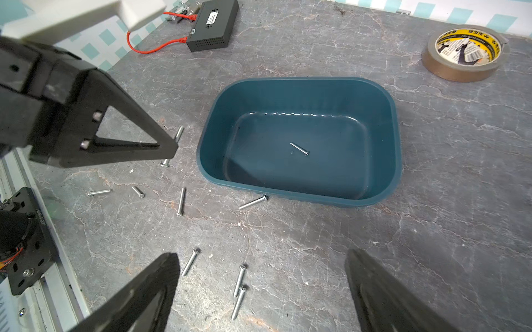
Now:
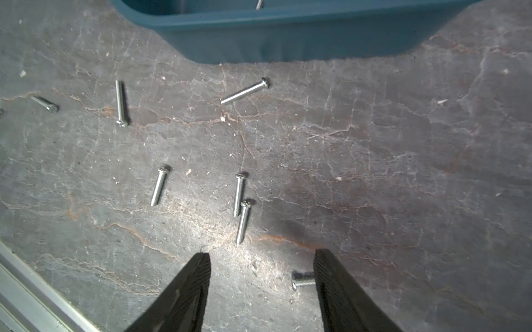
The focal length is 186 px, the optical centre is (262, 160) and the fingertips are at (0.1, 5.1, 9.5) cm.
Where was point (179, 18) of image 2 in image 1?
[227, 183]
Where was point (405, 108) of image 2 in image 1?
[352, 242]
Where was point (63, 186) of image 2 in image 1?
[130, 247]
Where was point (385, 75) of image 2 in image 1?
[340, 217]
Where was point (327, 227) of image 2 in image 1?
[295, 320]
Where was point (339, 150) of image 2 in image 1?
[308, 262]
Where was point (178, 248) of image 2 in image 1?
[191, 313]
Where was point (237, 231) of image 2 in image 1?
[233, 309]
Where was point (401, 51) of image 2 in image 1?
[350, 207]
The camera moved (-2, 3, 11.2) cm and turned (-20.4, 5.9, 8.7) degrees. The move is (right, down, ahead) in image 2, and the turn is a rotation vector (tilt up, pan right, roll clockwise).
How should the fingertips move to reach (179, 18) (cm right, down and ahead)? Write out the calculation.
In image 1: (227, 183)
Lens distortion: small, but non-square pixels can throw off triangulation
Estimated depth ≈ 10.7 cm
Right of the camera ≈ -4.7 cm
Down from the camera ≈ -7.6 cm
Offset = (right, down, depth) - fingertips = (-4.7, -7.6, 10.7) - (0.1, 5.1, 9.5) = (-4.8, -12.7, 1.2) cm
Is that point where the fingertips would close? no
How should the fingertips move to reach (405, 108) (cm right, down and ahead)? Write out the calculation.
In image 1: (352, 242)
Lens distortion: small
Corrected for the turn = (352, 242) rotated by (20.4, -5.9, -8.7) degrees = (329, 158)
Parallax in x = 329 - 405 = -76 px
Pixels from centre = 329 - 262 = 67 px
Depth = (focal length · move right - pixels from centre · move ahead) / parallax = (186 · (-2) - 67 · 11.2) / (-76) = (-372 - 750.4) / (-76) = -1122.4 / (-76) = 14.8 cm
Right of the camera ≈ 11.4 cm
Down from the camera ≈ -3.8 cm
Offset = (right, down, depth) - fingertips = (11.4, -3.8, 14.8) - (0.1, 5.1, 9.5) = (11.3, -8.9, 5.3) cm
Is that point where the fingertips would close? no
